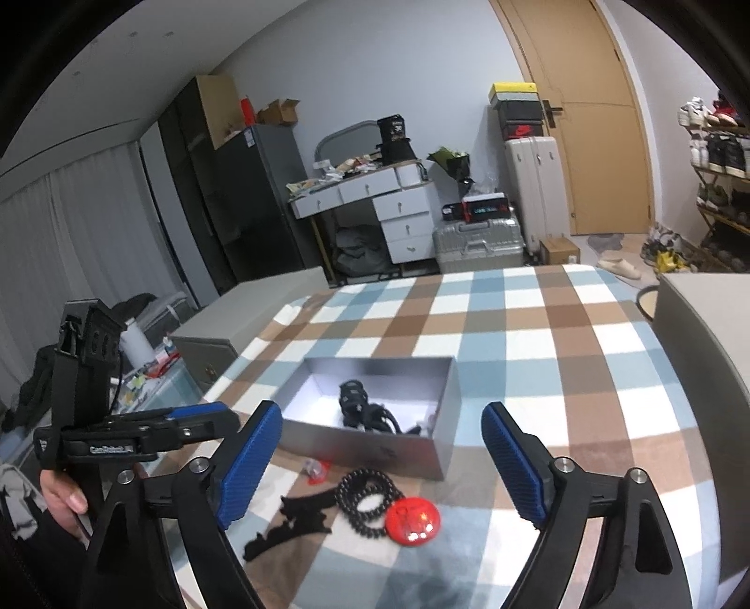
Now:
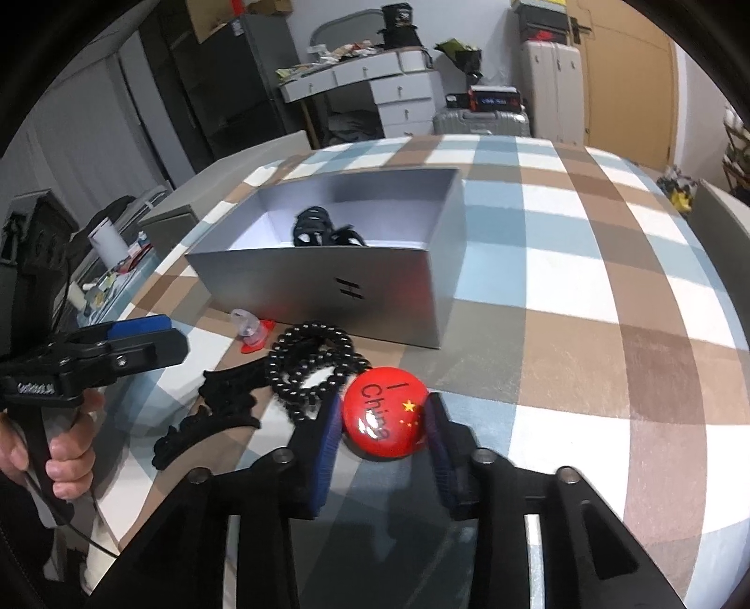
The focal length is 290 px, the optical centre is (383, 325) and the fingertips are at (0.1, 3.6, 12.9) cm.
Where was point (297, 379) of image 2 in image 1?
[355, 503]
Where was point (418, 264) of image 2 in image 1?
[429, 446]
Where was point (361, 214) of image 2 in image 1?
[386, 383]
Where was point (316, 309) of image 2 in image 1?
[363, 459]
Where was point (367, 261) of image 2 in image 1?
[398, 442]
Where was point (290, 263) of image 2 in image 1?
[346, 436]
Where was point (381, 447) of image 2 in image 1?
[411, 540]
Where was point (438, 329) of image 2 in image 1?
[443, 471]
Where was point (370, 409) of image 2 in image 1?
[403, 521]
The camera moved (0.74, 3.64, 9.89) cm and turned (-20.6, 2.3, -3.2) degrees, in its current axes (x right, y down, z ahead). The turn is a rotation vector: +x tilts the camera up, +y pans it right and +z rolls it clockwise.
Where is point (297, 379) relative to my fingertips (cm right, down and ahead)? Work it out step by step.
In image 1: (355, 503)
Lens distortion: too large to triangulate
Estimated depth ~ 15.0 cm
Right of the camera ~ -4.6 cm
Down from the camera ~ 2.9 cm
From the fingertips = (right, down, depth) - fingertips = (-4.6, 2.9, 15.0) - (0.1, 3.6, 12.9) = (-4.7, -0.7, 2.1) cm
Between the fingers? no
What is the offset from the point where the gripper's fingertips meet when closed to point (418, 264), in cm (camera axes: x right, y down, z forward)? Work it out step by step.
In image 1: (429, 446)
Lens distortion: too large to triangulate
Estimated depth ~ 11.3 cm
Right of the camera = (x - centre x) * depth / focal length = (418 - 383) * 11.3 / 290 = 1.4 cm
Down from the camera = (y - centre y) * depth / focal length = (264 - 325) * 11.3 / 290 = -2.4 cm
From the fingertips = (right, down, depth) - fingertips = (1.4, -2.4, 11.3) - (0.1, 3.6, 12.9) = (1.3, -6.0, -1.6) cm
Between the fingers? no
